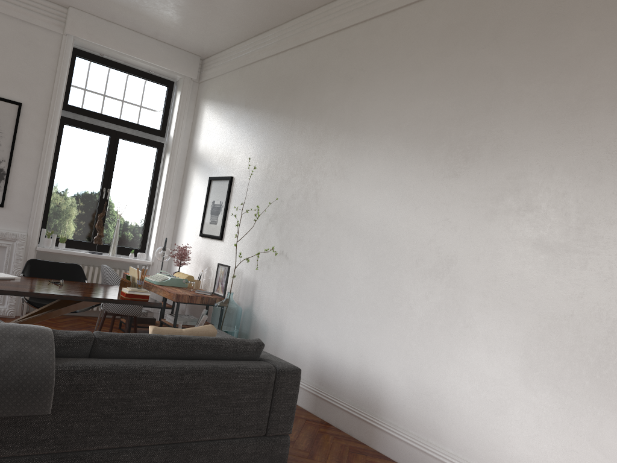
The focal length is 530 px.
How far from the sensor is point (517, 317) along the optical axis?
11.1 ft

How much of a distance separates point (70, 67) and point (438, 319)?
607cm

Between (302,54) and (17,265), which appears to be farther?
(17,265)

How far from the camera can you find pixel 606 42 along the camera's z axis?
3.17 metres

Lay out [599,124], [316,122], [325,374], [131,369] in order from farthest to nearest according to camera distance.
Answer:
[316,122]
[325,374]
[599,124]
[131,369]

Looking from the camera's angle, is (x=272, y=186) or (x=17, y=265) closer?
(x=272, y=186)

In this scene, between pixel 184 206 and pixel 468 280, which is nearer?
pixel 468 280

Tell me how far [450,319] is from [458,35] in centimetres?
216

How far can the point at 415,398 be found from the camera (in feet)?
12.9

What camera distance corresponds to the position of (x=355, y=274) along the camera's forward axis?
4.64 m

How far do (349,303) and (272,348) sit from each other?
1.23 m

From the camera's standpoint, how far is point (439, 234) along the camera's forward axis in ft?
13.0

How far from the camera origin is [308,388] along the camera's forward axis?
4.90 m

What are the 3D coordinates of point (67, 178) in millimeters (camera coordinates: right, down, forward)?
(-3298, -891, 7320)

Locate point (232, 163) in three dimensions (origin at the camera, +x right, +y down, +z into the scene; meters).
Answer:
(-0.97, -1.02, 6.79)

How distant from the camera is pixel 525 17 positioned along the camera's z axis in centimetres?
365

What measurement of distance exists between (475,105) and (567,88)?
68 centimetres

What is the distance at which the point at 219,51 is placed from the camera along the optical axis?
296 inches

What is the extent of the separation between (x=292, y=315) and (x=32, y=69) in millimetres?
4631

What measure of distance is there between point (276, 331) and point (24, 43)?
4.81 m

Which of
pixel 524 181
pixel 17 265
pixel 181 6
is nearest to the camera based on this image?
pixel 524 181

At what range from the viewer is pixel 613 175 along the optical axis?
3029 millimetres

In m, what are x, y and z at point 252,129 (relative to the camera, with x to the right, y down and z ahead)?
(-0.68, -1.38, 6.49)
